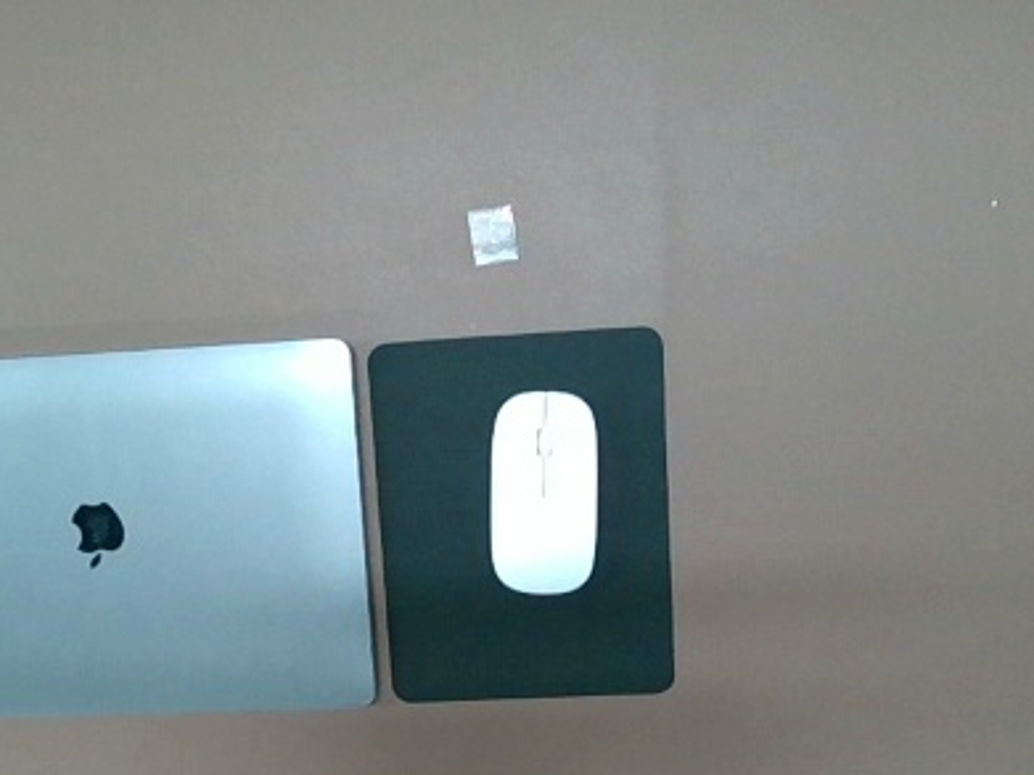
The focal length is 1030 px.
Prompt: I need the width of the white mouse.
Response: 5.9 cm

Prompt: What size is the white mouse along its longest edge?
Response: 11.3 cm

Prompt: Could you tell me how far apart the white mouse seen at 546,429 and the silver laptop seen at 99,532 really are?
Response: 26.2 cm

